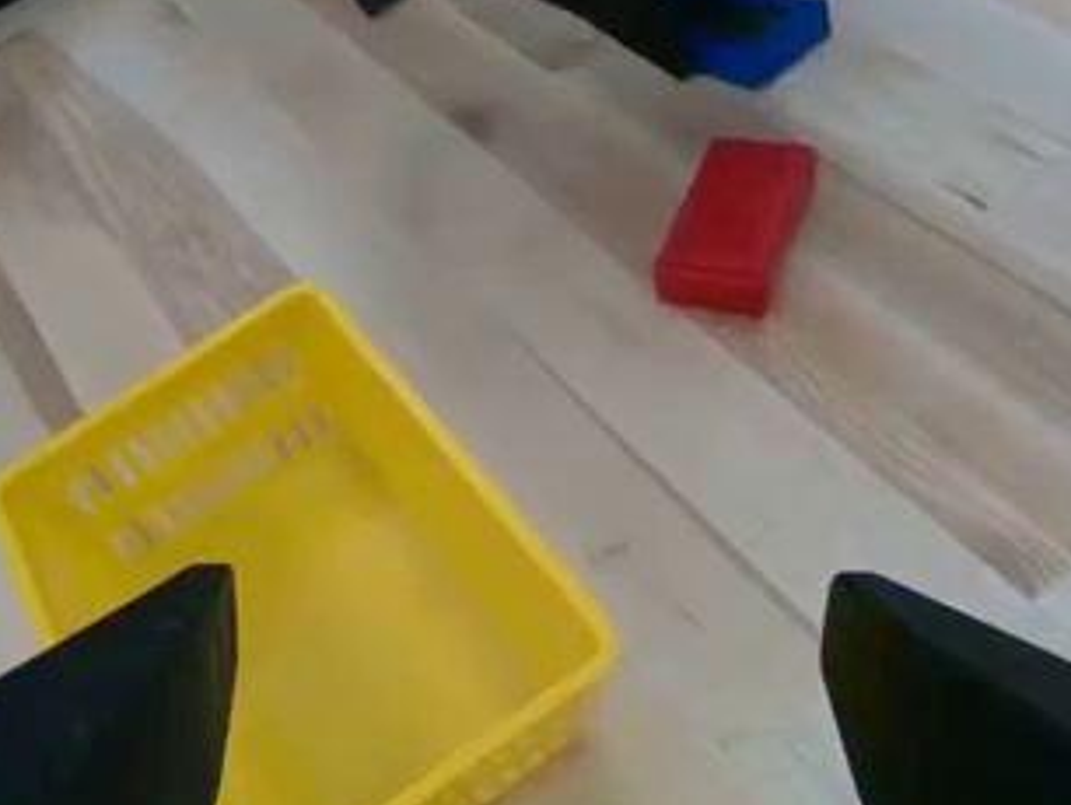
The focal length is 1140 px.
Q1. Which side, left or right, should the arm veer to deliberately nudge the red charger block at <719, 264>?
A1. right

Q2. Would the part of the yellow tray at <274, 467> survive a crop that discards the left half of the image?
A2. no

